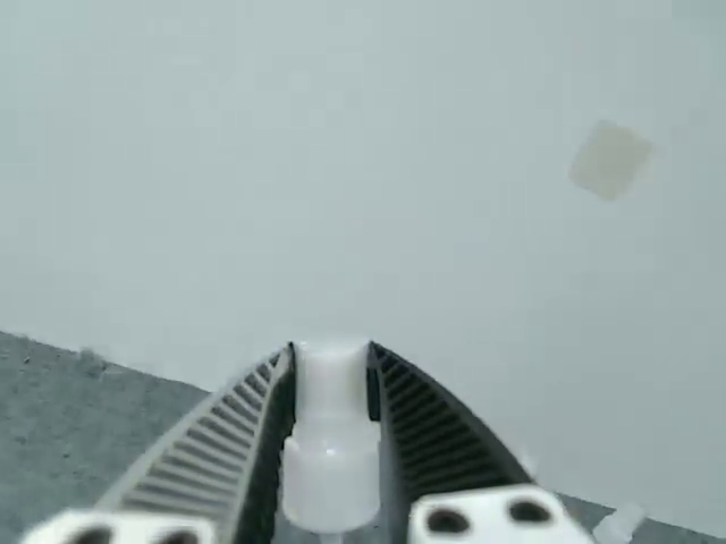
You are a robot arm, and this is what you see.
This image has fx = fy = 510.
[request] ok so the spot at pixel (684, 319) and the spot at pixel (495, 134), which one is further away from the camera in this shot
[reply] the spot at pixel (684, 319)
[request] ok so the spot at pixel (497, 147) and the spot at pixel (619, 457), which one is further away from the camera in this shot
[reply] the spot at pixel (619, 457)
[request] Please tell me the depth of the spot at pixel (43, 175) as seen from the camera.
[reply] 0.479 m
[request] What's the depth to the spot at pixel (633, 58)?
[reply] 0.420 m
